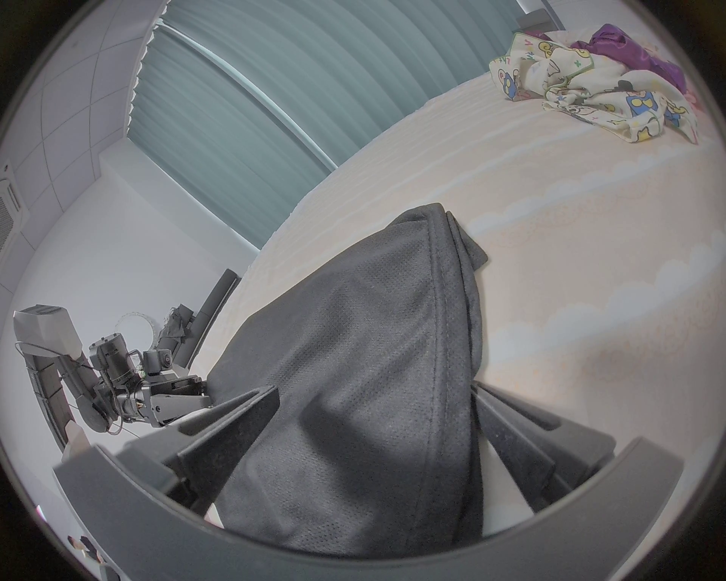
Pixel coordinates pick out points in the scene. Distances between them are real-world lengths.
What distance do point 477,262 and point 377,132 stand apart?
4.944 feet

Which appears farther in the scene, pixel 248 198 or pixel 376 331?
pixel 248 198

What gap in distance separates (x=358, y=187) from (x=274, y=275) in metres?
0.27

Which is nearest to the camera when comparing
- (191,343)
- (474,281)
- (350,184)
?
(474,281)

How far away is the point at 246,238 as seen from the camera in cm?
222.2

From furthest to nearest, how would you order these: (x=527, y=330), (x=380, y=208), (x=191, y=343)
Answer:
(x=191, y=343) > (x=380, y=208) > (x=527, y=330)

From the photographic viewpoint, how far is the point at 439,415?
6.4 cm

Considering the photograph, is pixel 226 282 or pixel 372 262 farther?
pixel 226 282

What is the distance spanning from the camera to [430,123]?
0.37 metres

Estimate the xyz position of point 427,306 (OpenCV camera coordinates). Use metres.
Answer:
(0.031, 0.007, 0.091)

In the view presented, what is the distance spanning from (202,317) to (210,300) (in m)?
0.20

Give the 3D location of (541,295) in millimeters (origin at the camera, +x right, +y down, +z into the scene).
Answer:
(80, 2, 69)

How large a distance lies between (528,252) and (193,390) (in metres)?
0.37

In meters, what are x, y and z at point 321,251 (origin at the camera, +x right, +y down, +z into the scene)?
(-0.062, -0.060, 0.291)

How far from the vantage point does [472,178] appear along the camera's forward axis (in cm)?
14.6

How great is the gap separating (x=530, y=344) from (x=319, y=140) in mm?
1692

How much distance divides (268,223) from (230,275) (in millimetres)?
761

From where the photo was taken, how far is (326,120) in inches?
43.79

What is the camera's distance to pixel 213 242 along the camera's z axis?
6.295ft

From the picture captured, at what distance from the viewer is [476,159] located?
159 mm

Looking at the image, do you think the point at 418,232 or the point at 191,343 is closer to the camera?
the point at 418,232

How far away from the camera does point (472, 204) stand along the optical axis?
13.0 cm

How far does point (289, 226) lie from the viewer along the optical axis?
80.6 centimetres
